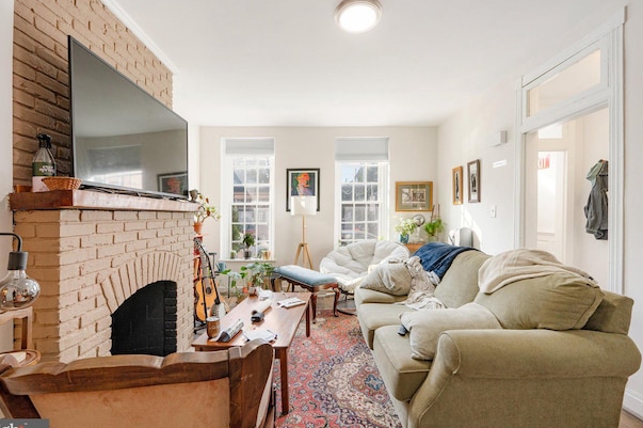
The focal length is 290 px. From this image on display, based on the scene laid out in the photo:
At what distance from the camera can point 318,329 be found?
10.1ft

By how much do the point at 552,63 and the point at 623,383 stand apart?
7.75 feet

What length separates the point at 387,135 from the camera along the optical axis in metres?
4.77

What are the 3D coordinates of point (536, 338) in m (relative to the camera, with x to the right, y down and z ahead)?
(0.98, 0.57, 1.35)

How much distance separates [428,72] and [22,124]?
309cm

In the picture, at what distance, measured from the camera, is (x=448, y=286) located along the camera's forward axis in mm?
2439

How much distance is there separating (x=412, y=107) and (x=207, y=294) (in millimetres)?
3456

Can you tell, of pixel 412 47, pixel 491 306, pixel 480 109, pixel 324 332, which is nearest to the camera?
pixel 491 306

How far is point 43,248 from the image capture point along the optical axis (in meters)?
1.31

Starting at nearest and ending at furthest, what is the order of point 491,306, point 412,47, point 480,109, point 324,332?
point 491,306
point 412,47
point 324,332
point 480,109

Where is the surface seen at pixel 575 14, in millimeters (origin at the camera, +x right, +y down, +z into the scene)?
(1781, -1400, 2101)

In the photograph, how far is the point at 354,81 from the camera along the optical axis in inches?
123

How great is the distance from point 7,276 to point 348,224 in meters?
4.24

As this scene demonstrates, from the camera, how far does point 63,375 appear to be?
587mm

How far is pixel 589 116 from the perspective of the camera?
3615 mm

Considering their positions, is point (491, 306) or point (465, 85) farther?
point (465, 85)

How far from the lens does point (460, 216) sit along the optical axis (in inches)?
159

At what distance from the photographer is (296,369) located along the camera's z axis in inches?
89.9

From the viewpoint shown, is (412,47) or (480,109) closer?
(412,47)

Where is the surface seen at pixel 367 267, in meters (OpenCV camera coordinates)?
(0.65, 0.77, 4.22)

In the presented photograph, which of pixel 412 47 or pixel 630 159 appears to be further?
pixel 412 47

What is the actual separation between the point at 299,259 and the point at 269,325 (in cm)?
254

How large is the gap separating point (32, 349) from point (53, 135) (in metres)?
1.06
